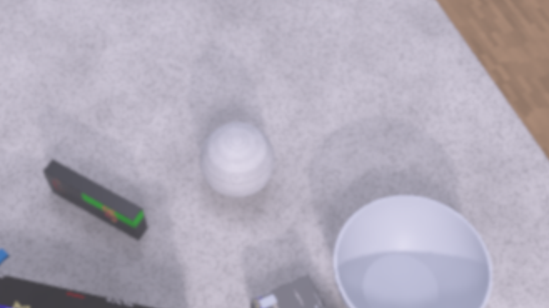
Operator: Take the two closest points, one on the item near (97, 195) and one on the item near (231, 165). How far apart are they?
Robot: 62 millimetres
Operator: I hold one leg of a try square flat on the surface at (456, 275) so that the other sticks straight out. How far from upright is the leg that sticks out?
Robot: 52°
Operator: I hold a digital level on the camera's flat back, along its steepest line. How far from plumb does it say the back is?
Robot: 59°
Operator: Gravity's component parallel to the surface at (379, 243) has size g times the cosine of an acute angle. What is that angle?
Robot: 42°
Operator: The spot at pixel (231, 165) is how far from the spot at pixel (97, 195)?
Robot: 117 millimetres
